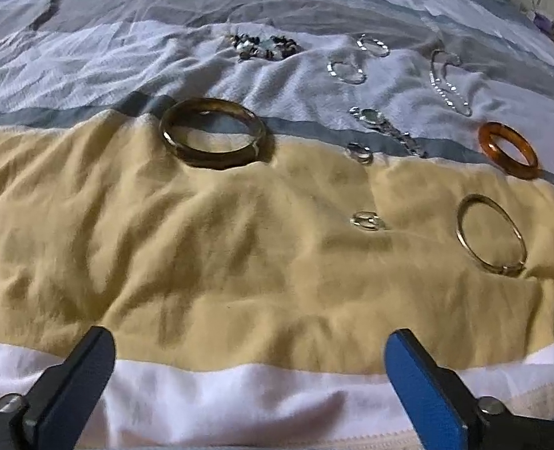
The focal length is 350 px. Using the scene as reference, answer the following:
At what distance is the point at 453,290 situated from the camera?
0.589 ft

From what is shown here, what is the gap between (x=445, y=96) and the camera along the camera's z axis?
13.49 inches

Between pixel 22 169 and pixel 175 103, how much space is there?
0.129 metres

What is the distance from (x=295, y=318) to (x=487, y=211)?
0.585 ft

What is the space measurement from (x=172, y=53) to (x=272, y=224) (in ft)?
0.734

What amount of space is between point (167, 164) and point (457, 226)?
7.92 inches

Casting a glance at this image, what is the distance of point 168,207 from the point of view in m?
0.197

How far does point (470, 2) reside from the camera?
76.6cm

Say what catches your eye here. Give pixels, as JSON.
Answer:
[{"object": "dark brown bangle", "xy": [212, 132]}, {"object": "thin gold bangle", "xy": [490, 233]}, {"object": "amber bangle", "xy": [507, 150]}]

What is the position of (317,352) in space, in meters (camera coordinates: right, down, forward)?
(0.020, 0.062, 0.162)

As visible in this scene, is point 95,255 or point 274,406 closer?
point 274,406

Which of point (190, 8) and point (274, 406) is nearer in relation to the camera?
point (274, 406)

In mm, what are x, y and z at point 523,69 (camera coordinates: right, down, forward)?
(452, -280, 475)

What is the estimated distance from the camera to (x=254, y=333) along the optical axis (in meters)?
0.164

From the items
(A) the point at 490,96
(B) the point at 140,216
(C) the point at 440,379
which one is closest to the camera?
(C) the point at 440,379

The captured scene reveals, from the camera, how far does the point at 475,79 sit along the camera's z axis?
1.285 feet

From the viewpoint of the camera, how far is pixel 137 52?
1.010 ft

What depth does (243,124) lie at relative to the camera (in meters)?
0.260
